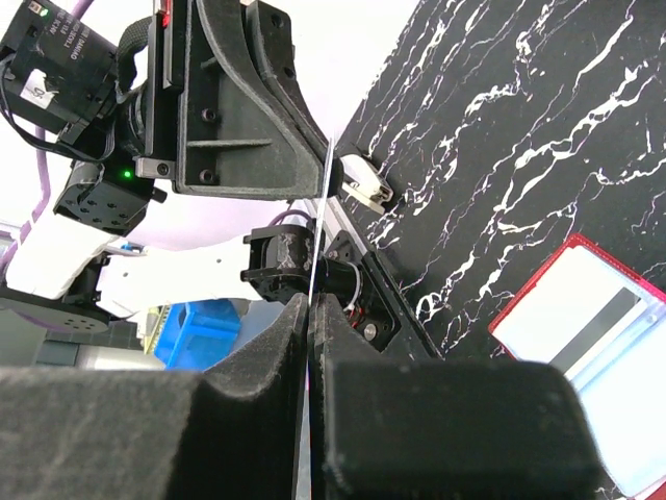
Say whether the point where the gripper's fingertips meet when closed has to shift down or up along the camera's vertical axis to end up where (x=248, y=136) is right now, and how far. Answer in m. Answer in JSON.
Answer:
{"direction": "up", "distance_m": 0.070}

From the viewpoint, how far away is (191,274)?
0.462 m

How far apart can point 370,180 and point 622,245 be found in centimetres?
30.1

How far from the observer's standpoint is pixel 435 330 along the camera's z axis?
1.322 feet

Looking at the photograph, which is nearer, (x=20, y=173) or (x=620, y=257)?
(x=620, y=257)

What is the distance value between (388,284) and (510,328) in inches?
6.83

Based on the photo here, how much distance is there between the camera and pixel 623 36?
32.3 cm

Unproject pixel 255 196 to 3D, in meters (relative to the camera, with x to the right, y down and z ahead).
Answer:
(-0.034, -0.025, 0.180)

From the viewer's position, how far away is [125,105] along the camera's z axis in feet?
0.830

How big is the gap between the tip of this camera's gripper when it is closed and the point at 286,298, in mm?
310

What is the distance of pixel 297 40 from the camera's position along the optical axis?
0.605m

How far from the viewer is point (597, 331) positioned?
0.888ft

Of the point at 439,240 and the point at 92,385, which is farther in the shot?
the point at 439,240

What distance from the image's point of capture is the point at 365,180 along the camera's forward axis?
20.94 inches

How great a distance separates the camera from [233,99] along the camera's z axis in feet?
0.627

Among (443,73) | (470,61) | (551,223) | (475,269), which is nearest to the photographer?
(551,223)

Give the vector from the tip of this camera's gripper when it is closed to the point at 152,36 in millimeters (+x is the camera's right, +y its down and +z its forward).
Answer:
(-80, -122, 48)

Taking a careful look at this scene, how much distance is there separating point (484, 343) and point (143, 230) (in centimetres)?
61.9

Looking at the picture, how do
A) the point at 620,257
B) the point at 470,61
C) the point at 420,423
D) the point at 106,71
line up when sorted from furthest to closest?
the point at 470,61, the point at 620,257, the point at 106,71, the point at 420,423

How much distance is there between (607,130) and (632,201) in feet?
0.214

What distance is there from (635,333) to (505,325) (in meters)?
0.090

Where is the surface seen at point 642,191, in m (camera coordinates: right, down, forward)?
(0.215, -0.044, 0.281)

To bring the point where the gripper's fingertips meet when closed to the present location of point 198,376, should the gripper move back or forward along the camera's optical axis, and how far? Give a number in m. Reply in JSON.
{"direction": "back", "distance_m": 0.116}

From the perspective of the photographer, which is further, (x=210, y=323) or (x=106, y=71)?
(x=210, y=323)

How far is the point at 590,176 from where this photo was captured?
0.314 metres

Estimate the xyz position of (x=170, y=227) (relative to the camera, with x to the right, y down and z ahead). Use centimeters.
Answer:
(-29.7, -4.8, 74.2)

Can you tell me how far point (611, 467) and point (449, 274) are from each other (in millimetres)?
204
